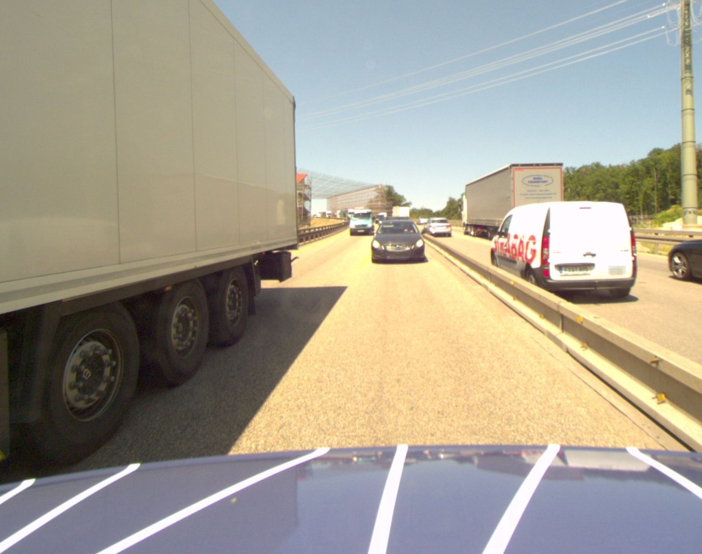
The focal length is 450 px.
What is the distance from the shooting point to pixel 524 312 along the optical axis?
21.4 ft

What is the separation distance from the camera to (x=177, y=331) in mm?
4568

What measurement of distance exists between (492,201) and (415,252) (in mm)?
13360

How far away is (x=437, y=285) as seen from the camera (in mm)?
10850

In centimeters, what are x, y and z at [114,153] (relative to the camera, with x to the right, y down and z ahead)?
(-166, -90, 333)

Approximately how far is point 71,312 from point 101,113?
134 centimetres

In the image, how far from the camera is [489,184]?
25.5 metres

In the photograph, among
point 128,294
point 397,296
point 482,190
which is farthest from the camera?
point 482,190

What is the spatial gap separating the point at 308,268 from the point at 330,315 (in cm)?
752

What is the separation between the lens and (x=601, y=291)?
567cm

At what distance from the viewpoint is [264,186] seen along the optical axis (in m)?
6.78

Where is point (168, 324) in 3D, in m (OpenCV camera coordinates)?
(-1.55, 0.39, 4.20)

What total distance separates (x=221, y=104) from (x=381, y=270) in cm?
934

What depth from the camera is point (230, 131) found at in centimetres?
536

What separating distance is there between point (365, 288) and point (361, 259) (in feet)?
23.6

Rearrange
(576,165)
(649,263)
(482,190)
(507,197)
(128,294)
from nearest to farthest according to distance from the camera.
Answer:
1. (128,294)
2. (649,263)
3. (576,165)
4. (507,197)
5. (482,190)

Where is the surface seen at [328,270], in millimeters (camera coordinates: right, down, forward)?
(-615, -256, 14542)

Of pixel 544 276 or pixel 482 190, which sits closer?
pixel 544 276

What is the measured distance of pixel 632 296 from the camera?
553cm

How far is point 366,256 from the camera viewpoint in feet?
62.6

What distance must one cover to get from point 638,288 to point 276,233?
5.44 m

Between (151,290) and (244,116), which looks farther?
(244,116)

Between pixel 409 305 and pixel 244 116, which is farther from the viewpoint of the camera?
pixel 409 305
